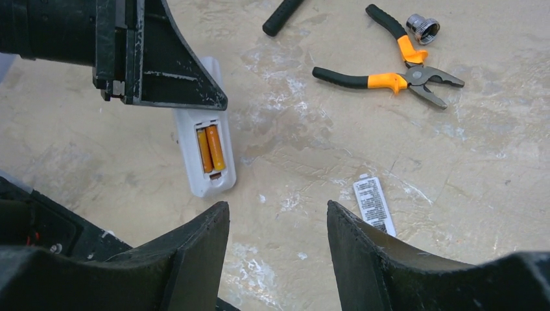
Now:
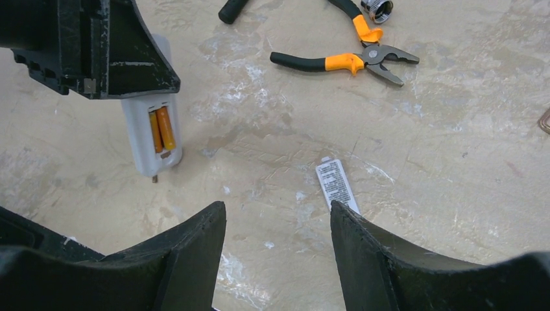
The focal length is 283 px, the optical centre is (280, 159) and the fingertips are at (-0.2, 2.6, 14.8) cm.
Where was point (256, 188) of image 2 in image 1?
[292, 198]
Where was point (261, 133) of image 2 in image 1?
[299, 145]
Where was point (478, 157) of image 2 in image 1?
[522, 186]
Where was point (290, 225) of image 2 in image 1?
[324, 238]
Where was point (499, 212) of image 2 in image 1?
[542, 243]
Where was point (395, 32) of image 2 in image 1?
[440, 53]
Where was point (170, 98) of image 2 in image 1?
[218, 116]
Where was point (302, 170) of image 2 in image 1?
[339, 185]
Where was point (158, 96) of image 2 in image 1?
[205, 113]
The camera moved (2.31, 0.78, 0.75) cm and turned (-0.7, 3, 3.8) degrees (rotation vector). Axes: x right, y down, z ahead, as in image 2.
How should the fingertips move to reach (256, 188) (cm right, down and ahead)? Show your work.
Match in image 1: (292, 198)
Lens distortion: small
Without the rotation = (292, 198) rotated by (0.7, -3, -3.8) degrees = (280, 194)
Parallax in x = 280 - 256 = 24 px
Pixels from centre = 280 - 280 = 0 px
Depth = (focal length * move right - pixels from centre * move ahead) / parallax = (283 * 2.31 - 0 * 0.75) / 24 = (653.73 - 0) / 24 = 653.73 / 24 = 27.2 cm
Right of the camera = (x - centre x) * depth / focal length = (256 - 280) * 27.2 / 283 = -2.3 cm
Down from the camera = (y - centre y) * depth / focal length = (188 - 159) * 27.2 / 283 = 2.8 cm
From the fingertips = (right, down, depth) - fingertips = (-2.3, 2.8, 27.2) - (-0.2, 2.6, 14.8) = (-2.1, 0.2, 12.4) cm
Between the fingers? no
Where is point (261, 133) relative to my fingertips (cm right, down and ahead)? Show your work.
Match in image 1: (299, 145)
Lens distortion: small
Without the rotation = (299, 145) rotated by (0.7, -3, -3.8) degrees = (283, 141)
Parallax in x = 283 - 261 = 22 px
Pixels from centre = 283 - 280 = 3 px
Depth = (focal length * move right - pixels from centre * move ahead) / parallax = (283 * 2.31 - 3 * 0.75) / 22 = (653.73 - 2.25) / 22 = 651.48 / 22 = 29.6 cm
Right of the camera = (x - centre x) * depth / focal length = (261 - 280) * 29.6 / 283 = -2.0 cm
Down from the camera = (y - centre y) * depth / focal length = (133 - 159) * 29.6 / 283 = -2.7 cm
From the fingertips = (right, down, depth) - fingertips = (-2.0, -2.7, 29.6) - (-0.2, 2.6, 14.8) = (-1.8, -5.3, 14.8) cm
Between the fingers? no
